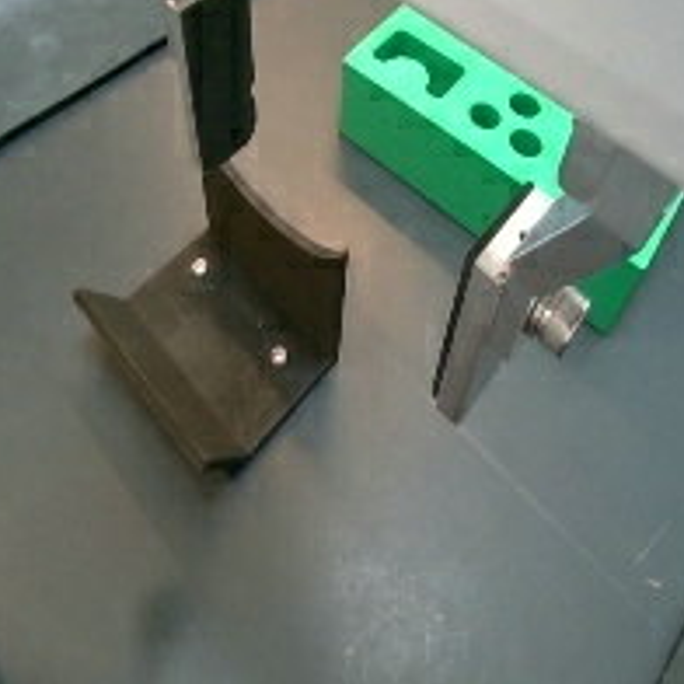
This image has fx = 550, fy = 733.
<question>How far away from the viewer does the point at (266, 396) sit (meters)?</question>
<answer>Close to 0.321 meters.</answer>
<question>Could you estimate how far the point at (26, 465) is from the camera (meters)?</question>
<answer>Roughly 0.297 meters.</answer>
<question>What's the distance to the point at (99, 64) from the camera position (meters)?</question>
<answer>Maybe 0.444 meters.</answer>
